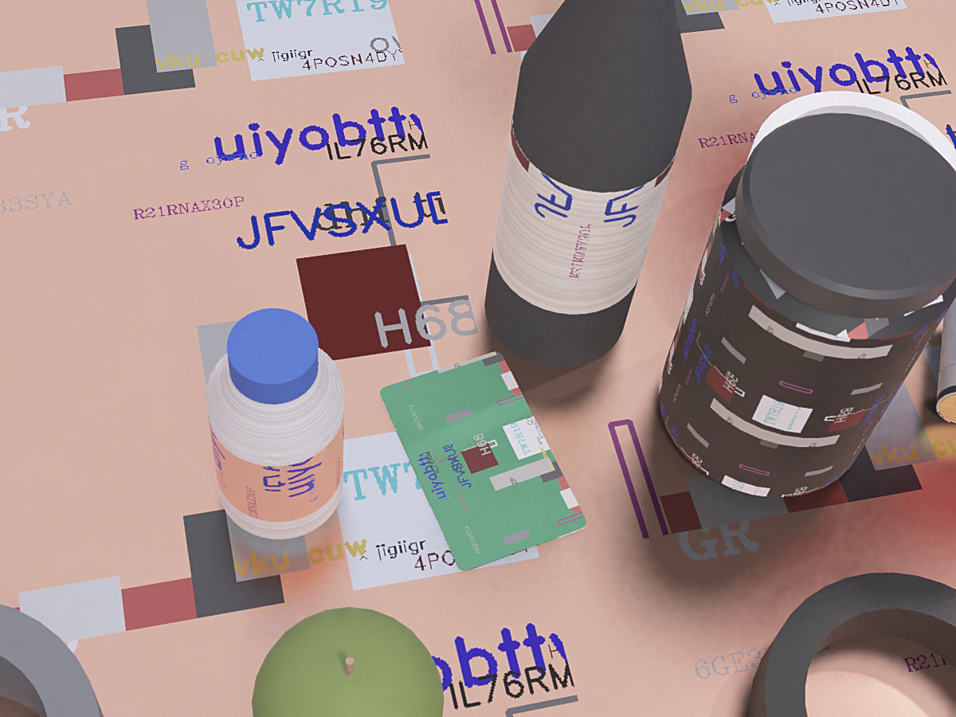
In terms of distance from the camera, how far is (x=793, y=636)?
1.742ft

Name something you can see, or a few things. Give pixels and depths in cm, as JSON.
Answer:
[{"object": "card", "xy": [481, 460], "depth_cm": 58.5}]

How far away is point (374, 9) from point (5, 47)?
6.74 inches

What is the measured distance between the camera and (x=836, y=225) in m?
0.485

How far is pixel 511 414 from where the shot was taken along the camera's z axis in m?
0.598

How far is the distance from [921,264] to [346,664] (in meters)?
0.224

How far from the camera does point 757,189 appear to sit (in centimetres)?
49.1

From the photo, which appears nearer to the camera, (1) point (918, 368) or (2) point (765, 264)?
(2) point (765, 264)

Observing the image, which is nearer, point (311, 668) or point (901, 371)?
point (311, 668)

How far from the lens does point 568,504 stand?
57.8 cm

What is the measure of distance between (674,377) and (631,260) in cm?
4.9

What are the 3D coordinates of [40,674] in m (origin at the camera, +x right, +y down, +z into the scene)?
(-0.140, 0.101, 0.476)

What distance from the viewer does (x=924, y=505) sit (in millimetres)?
592

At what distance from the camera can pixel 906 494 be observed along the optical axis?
59.4 centimetres

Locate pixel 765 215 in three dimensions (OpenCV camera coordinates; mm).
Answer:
(94, -47, 485)

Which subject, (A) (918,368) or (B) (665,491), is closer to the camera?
(B) (665,491)

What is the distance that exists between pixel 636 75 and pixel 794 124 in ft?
0.210

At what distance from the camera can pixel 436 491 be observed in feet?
1.891
